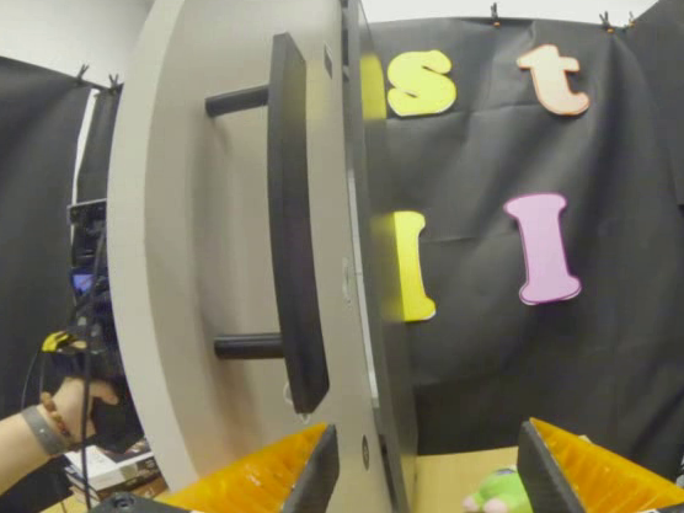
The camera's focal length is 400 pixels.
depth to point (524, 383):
83 centimetres
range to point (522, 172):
88 centimetres
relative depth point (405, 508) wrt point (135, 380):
33 centimetres
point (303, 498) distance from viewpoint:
9 centimetres
